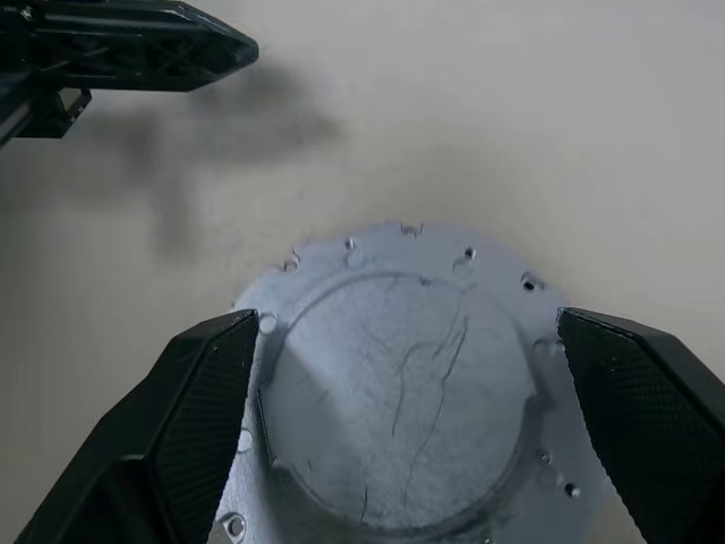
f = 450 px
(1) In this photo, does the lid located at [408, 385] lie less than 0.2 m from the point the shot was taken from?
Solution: yep
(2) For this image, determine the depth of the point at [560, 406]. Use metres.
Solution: approx. 0.092 m
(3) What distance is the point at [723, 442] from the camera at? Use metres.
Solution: approx. 0.058 m
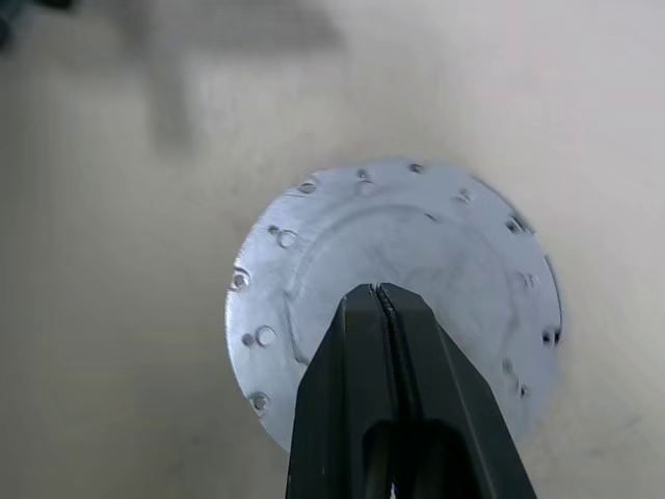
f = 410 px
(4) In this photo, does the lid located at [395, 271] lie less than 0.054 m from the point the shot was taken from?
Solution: nope
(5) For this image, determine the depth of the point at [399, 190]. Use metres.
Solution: approx. 0.121 m
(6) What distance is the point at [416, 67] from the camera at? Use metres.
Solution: approx. 0.185 m
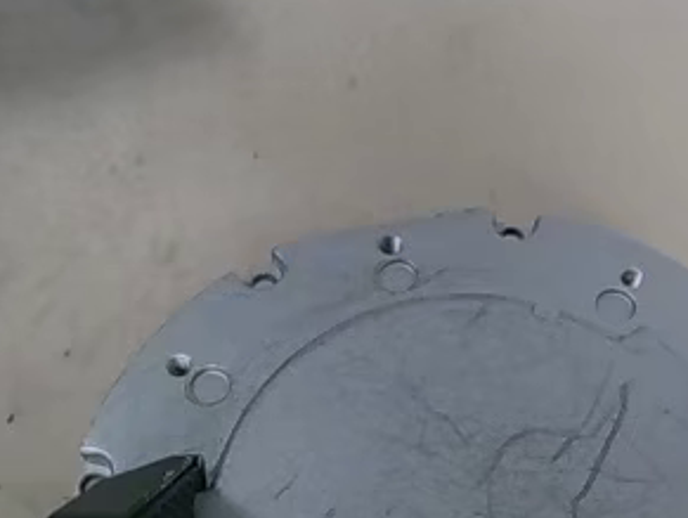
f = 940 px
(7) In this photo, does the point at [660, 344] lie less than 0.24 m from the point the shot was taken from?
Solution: yep
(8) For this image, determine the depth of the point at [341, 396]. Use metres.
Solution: approx. 0.101 m
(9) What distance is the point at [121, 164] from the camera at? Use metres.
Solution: approx. 0.172 m
